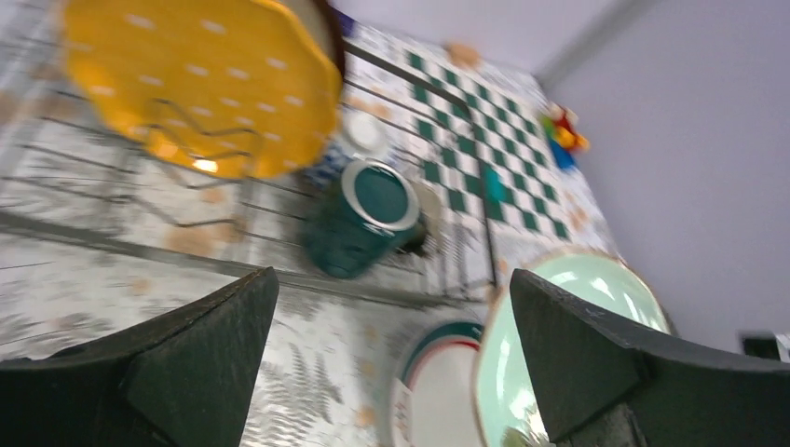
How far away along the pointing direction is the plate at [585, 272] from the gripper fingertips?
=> 92 millimetres.
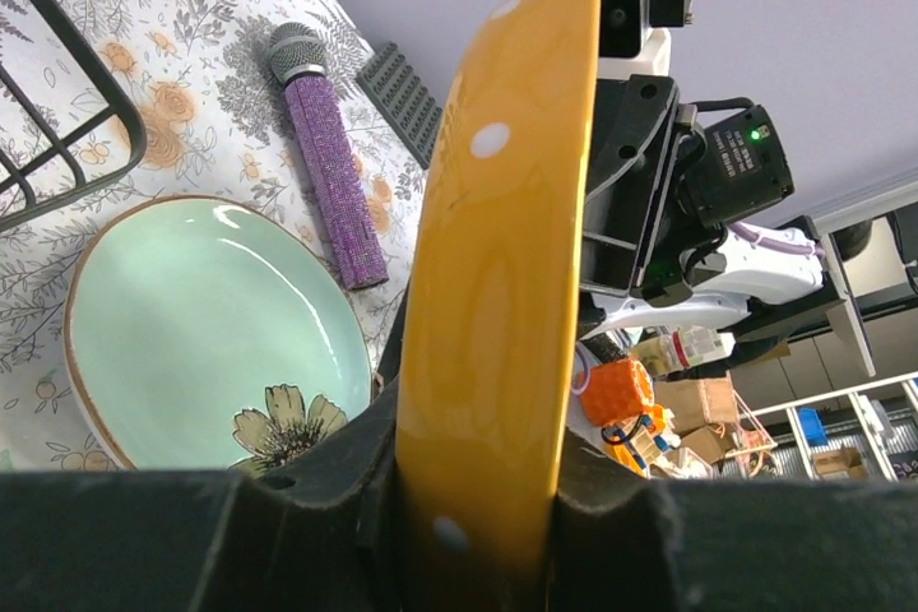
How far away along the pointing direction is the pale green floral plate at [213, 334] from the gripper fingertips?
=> 118 millimetres.
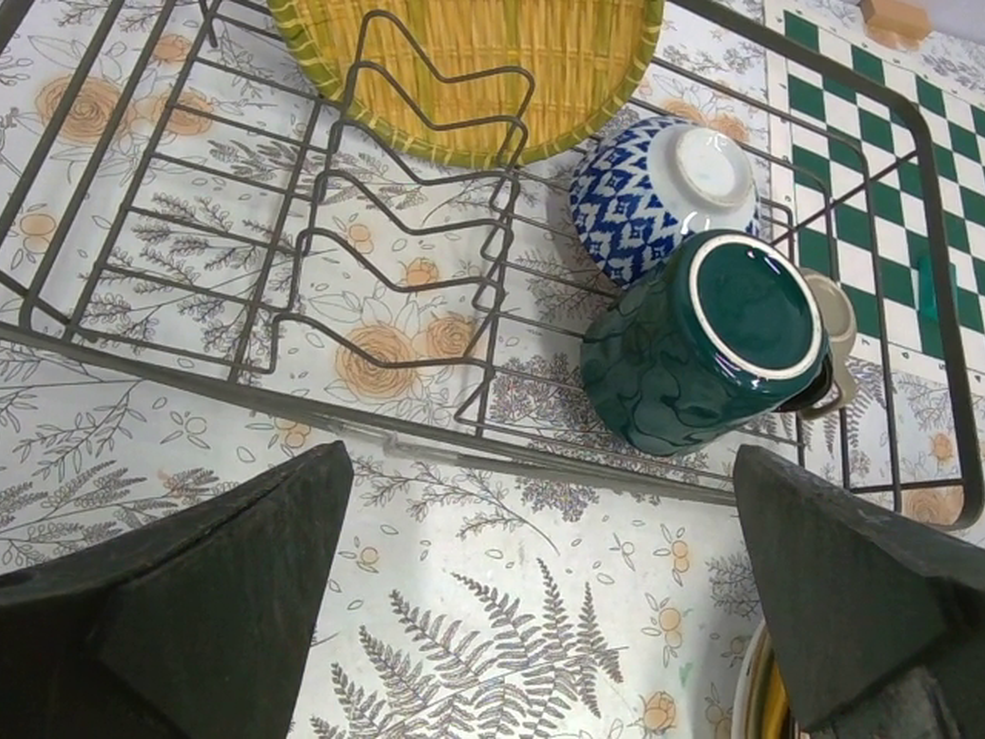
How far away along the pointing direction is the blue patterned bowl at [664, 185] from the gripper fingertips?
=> 214 millimetres.
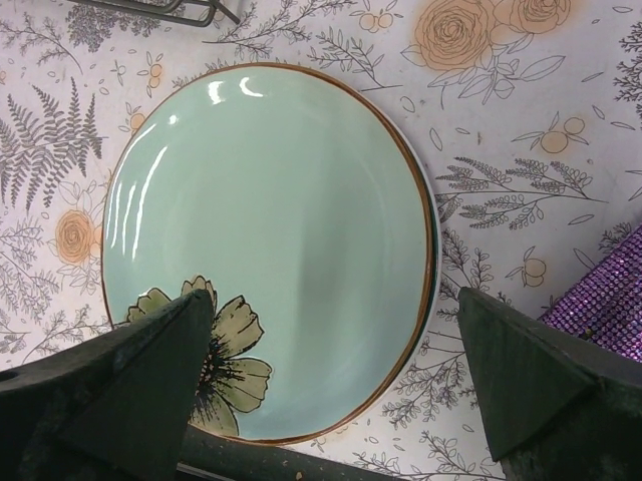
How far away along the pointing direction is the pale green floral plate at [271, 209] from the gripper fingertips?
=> 89 millimetres.
